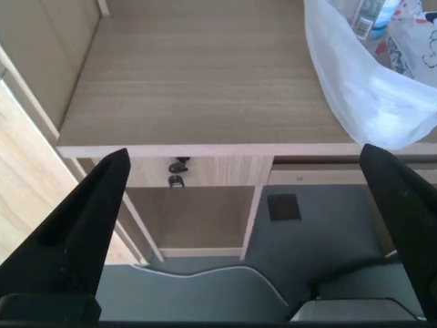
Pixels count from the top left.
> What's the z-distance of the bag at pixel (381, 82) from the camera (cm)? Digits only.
34.8
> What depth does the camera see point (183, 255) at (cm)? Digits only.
101.9
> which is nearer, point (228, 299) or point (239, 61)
point (239, 61)
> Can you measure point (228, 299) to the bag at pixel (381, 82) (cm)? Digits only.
83.4
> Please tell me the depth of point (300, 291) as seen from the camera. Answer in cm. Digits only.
98.4
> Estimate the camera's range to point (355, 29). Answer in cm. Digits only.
49.6
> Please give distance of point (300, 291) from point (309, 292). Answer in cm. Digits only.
2.7
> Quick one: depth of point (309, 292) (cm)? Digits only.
98.4
